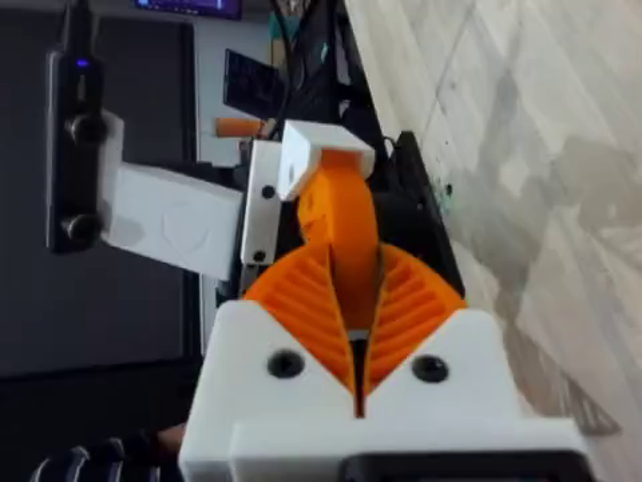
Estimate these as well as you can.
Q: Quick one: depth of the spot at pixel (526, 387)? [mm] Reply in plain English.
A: The depth of the spot at pixel (526, 387) is 345 millimeters.
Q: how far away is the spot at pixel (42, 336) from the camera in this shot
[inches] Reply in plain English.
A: Looking through the camera, the spot at pixel (42, 336) is about 72.3 inches away.
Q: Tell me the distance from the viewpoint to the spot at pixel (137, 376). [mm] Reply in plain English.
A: In this image, the depth of the spot at pixel (137, 376) is roughly 1342 millimeters.
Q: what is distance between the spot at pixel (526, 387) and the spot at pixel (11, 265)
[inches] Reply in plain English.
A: The real-world distance between the spot at pixel (526, 387) and the spot at pixel (11, 265) is approximately 77.4 inches.
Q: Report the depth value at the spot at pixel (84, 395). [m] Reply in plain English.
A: Measured from the camera, the spot at pixel (84, 395) is 1.316 meters away.
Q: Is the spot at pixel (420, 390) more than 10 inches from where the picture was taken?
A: No
